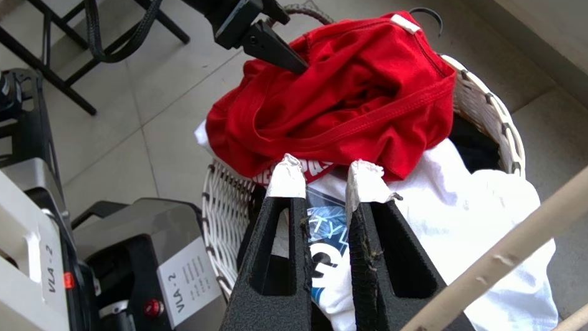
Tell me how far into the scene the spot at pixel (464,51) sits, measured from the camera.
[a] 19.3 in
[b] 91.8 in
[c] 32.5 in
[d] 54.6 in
c
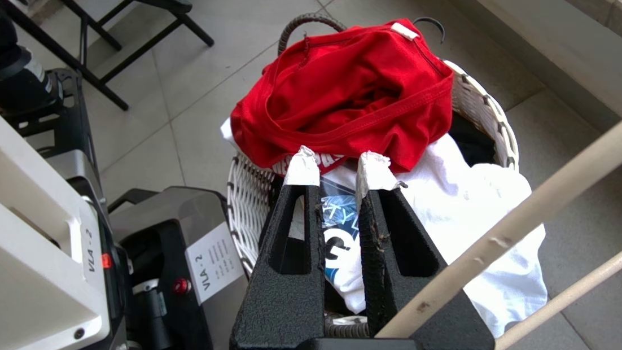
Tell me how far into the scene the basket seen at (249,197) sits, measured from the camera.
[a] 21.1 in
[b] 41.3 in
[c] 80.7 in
a
